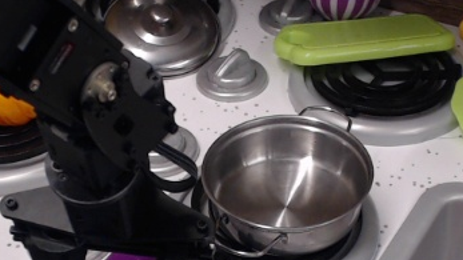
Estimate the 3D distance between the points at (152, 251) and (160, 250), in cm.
0.5
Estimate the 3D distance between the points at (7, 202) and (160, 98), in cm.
10.7
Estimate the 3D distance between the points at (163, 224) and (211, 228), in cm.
2.3
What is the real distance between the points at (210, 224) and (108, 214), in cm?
5.0
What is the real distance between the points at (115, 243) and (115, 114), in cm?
9.8
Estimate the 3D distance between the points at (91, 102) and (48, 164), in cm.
7.4
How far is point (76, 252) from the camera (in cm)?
43.1
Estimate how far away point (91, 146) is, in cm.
30.9
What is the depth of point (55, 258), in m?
0.395
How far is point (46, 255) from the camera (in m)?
0.394
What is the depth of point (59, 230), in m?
0.379
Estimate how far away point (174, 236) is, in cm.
37.9
